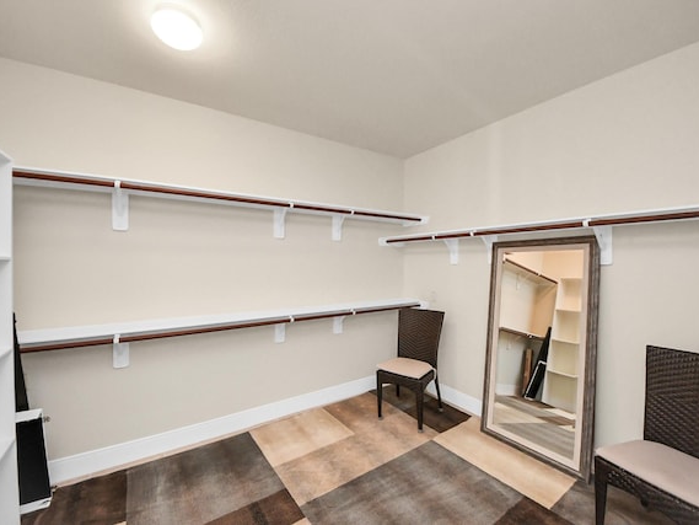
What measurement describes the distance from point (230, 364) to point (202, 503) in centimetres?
88

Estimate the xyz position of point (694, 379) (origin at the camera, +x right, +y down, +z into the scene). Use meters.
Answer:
(1.68, 0.57, 1.46)

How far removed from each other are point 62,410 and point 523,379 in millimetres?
3019

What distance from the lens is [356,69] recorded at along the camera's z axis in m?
1.86

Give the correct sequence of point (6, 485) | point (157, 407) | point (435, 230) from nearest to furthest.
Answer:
point (6, 485)
point (157, 407)
point (435, 230)

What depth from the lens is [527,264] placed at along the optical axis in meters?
2.27

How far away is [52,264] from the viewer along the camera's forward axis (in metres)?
1.90

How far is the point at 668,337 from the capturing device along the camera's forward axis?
166 centimetres

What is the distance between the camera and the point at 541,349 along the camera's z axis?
2151mm

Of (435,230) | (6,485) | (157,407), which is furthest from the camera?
(435,230)

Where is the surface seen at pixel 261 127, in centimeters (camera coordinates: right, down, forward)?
(-71, -110, 255)

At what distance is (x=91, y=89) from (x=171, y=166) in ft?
1.93

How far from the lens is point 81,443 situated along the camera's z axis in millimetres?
1960

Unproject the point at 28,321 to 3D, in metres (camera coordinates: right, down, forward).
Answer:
(-1.84, 0.34, 1.86)

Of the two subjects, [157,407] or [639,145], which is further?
[157,407]

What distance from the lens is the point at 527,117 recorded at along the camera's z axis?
229 cm

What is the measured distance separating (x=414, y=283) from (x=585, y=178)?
5.58ft

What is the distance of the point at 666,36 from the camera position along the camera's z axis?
1.52 m

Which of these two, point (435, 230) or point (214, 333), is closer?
point (214, 333)

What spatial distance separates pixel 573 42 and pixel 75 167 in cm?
292

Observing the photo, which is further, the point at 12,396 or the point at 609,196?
the point at 609,196

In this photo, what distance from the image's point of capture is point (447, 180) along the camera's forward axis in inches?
114

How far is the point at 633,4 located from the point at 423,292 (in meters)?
2.37
